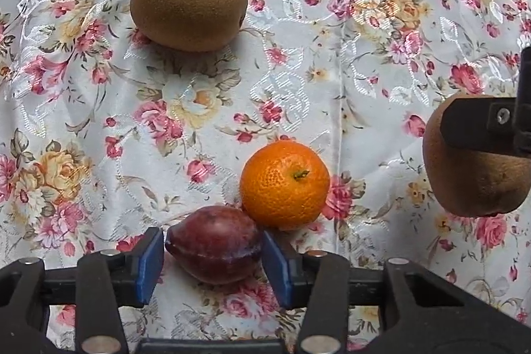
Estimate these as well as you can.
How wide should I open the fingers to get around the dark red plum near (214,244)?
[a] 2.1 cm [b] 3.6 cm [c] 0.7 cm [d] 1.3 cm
b
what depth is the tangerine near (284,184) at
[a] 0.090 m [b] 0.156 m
b
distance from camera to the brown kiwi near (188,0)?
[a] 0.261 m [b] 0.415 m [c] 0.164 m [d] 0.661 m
c
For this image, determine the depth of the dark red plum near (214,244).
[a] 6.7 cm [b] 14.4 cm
b
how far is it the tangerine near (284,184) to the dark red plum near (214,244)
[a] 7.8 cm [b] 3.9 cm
b
